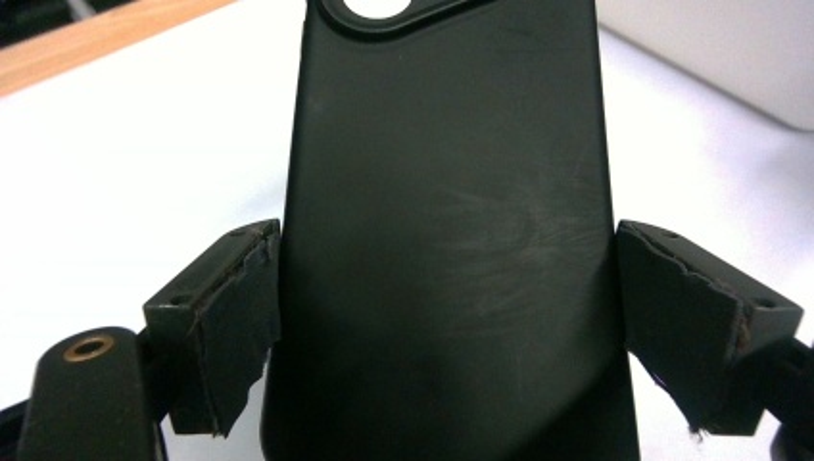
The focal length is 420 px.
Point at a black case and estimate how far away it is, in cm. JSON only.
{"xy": [450, 360], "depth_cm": 9.2}
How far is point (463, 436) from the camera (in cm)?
8.8
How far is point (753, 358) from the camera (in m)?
0.067
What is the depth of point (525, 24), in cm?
11.9
